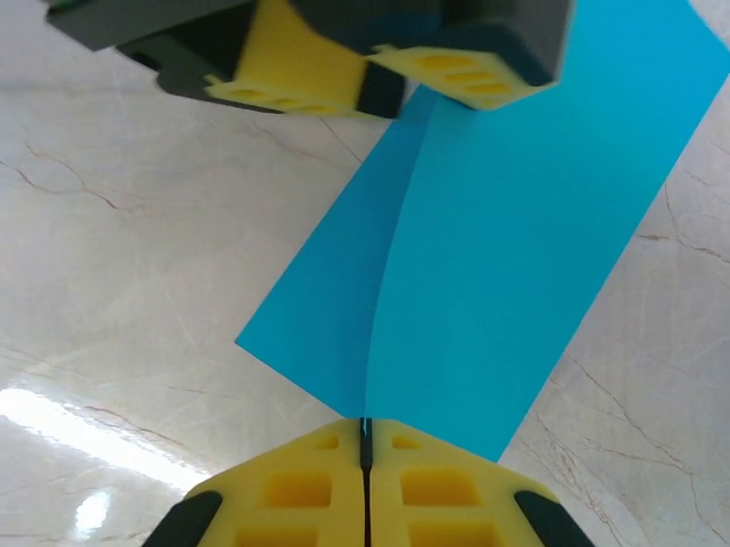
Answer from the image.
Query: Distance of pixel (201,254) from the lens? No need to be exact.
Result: 6 inches
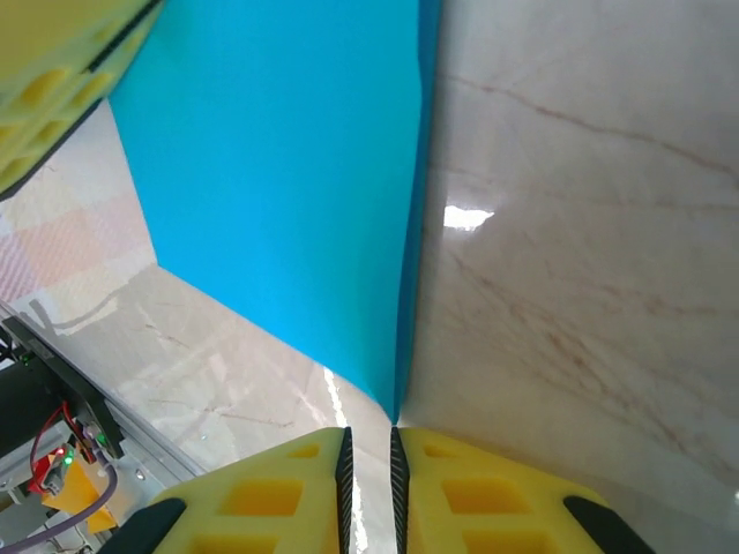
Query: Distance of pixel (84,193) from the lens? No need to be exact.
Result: 6 inches
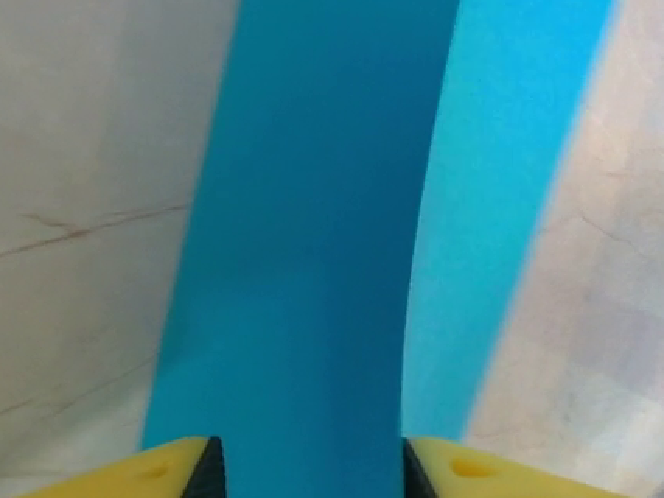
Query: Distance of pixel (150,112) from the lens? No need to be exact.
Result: 4 inches
